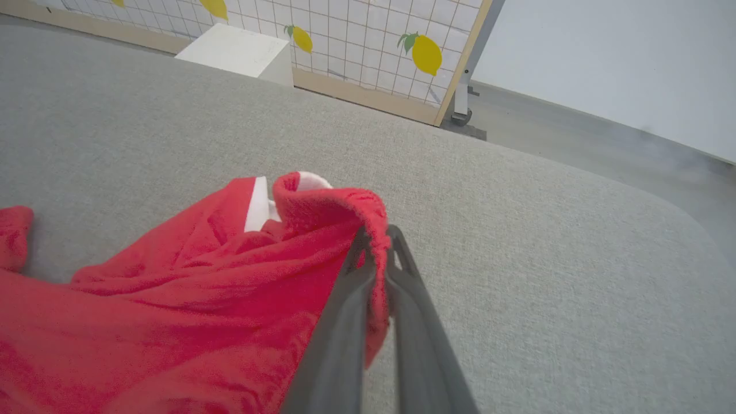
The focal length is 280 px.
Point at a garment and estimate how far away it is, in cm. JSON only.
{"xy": [173, 311], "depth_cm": 14.7}
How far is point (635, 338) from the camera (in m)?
0.212
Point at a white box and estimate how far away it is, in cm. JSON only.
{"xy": [236, 52], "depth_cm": 70.8}
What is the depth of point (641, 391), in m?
0.191
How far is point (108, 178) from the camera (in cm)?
22.2
